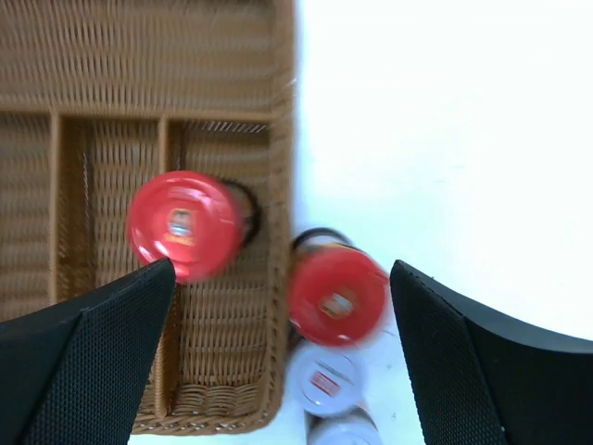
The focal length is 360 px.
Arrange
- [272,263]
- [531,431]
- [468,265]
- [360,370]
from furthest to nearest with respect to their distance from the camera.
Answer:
[468,265] → [272,263] → [360,370] → [531,431]

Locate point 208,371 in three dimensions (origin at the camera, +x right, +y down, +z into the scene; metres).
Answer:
(-0.088, 0.143, 0.360)

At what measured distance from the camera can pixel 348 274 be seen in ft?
0.74

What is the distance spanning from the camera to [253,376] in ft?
1.19

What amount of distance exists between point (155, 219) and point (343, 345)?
0.459ft

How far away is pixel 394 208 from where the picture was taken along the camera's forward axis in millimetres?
360

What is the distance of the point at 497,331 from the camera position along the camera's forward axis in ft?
0.26

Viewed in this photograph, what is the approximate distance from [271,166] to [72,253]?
19.2 cm

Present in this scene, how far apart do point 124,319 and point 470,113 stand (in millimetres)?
360

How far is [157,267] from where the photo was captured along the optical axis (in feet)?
0.44

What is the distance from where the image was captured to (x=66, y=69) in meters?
0.33

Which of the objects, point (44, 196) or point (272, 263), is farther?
point (44, 196)

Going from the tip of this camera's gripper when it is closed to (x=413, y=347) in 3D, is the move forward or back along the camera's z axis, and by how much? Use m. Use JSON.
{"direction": "back", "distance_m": 0.029}

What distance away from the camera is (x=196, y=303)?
0.36 metres

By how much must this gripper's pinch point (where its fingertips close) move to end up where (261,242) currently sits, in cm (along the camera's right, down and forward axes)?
(-2.8, -0.3, 20.4)

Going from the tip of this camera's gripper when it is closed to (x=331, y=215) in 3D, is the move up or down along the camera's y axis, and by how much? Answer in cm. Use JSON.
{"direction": "up", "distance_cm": 2.9}

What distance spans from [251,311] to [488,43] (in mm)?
349

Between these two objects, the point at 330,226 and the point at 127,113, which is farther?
the point at 330,226

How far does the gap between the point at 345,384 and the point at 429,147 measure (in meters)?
0.23

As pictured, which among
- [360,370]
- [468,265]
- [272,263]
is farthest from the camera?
[468,265]

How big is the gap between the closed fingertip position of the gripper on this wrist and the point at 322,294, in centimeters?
8.5

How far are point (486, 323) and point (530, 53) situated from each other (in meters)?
0.38

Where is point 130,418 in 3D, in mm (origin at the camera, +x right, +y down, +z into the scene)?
(-52, 59, 112)

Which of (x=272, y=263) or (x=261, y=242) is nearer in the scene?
(x=272, y=263)

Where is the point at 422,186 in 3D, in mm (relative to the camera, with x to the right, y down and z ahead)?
(124, -41, 359)

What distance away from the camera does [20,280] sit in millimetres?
346

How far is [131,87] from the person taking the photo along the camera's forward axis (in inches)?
13.07
